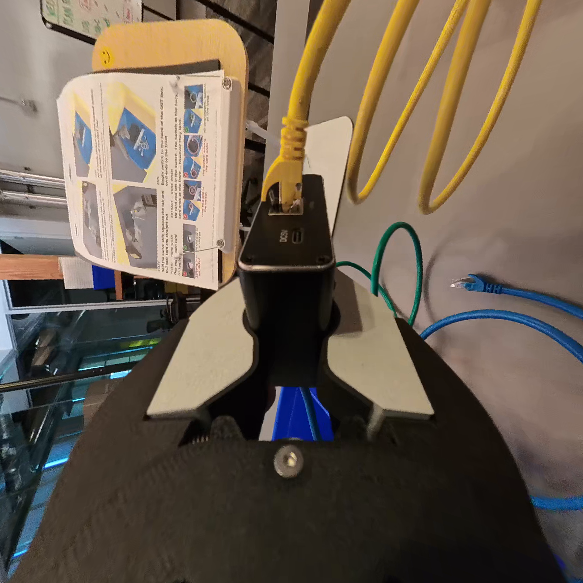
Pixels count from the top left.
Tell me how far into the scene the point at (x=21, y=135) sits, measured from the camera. roughly 3054 millimeters
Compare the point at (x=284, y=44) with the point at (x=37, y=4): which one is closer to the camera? the point at (x=284, y=44)
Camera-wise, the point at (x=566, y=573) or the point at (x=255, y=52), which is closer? the point at (x=566, y=573)
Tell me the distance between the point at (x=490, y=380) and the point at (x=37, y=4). roughly 5309 millimeters
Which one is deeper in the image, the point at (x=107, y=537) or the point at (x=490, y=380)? the point at (x=490, y=380)
